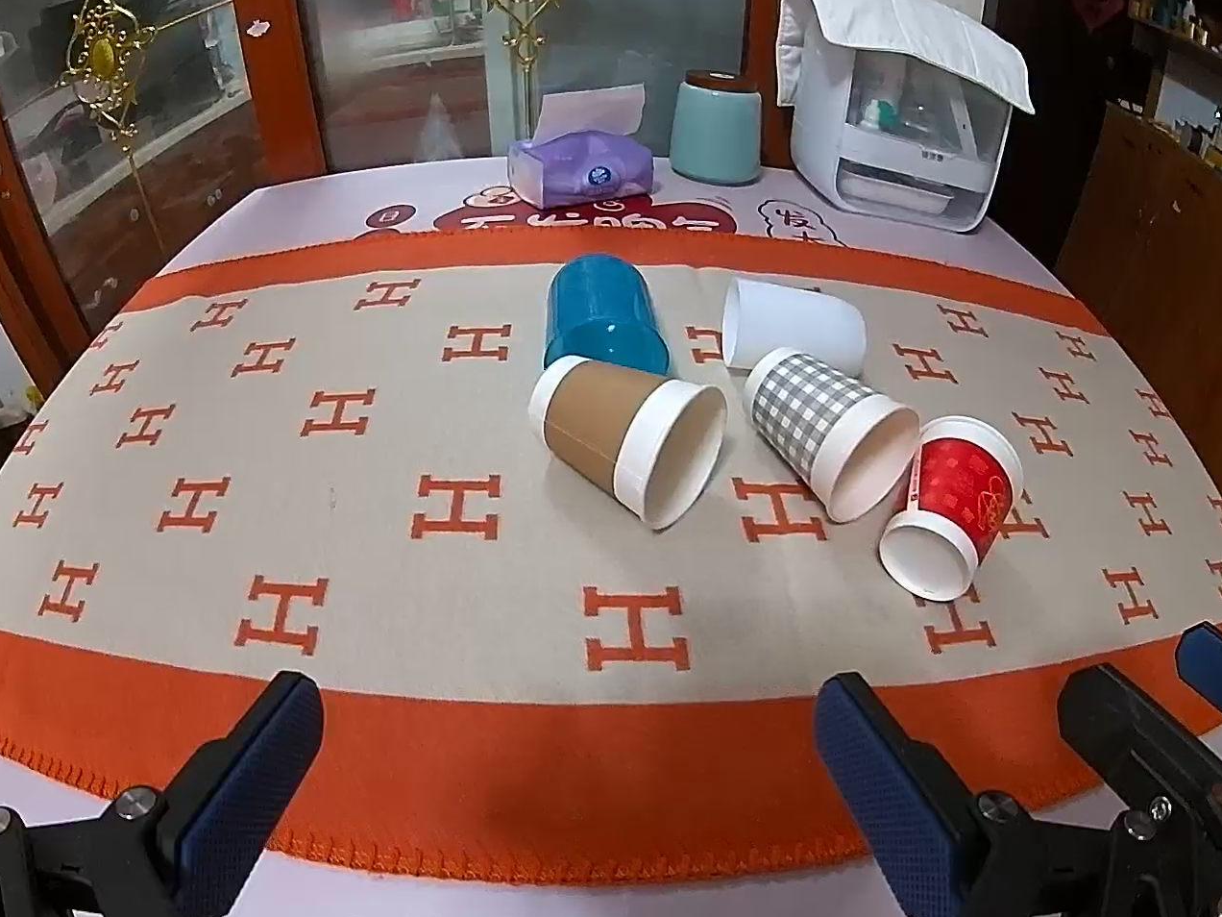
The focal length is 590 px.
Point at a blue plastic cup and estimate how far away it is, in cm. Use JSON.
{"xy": [602, 327], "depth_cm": 31.9}
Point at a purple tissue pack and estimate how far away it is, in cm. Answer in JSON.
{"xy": [581, 168], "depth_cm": 53.6}
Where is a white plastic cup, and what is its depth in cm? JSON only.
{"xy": [793, 327], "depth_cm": 33.5}
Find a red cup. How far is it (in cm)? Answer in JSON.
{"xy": [951, 519], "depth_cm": 23.0}
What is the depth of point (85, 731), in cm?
21.9
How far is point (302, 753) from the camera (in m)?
0.099
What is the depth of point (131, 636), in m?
0.257
